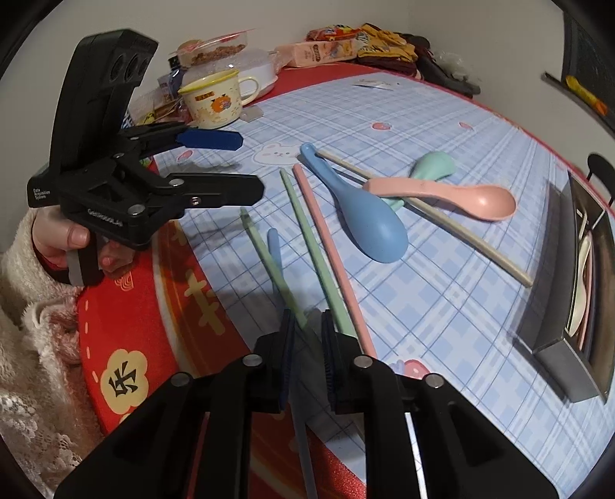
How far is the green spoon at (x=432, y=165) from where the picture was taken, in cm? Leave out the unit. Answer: 18.9
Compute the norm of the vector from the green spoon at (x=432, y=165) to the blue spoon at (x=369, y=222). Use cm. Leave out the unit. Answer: 10.5
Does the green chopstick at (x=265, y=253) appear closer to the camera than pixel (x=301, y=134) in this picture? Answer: yes
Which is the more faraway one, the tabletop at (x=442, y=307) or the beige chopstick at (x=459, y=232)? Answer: beige chopstick
